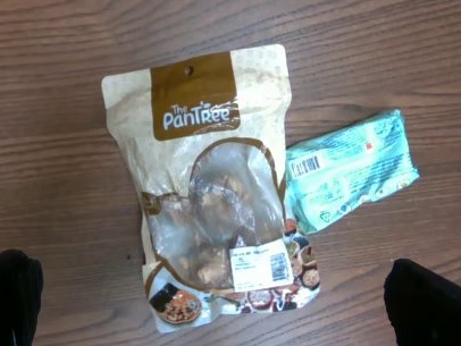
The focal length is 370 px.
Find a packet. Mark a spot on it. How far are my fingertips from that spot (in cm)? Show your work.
Where the fingertips would meet: pixel (208, 273), depth ~ 9.5 cm
Packet: pixel (195, 109), depth ~ 29.0 cm
Ahead = object depth - fingertip depth = 29.0 - 9.5 = 19.5 cm
Right of the fingertips ~ -1.2 cm
Down from the fingertips ~ -6.0 cm
Total distance = sqrt(ahead**2 + right**2 + down**2) = sqrt(19.5**2 + (-1.2)**2 + (-6.0)**2) = 20.4 cm
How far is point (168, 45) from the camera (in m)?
0.319
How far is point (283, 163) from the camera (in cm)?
32.0
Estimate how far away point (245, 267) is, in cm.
29.9
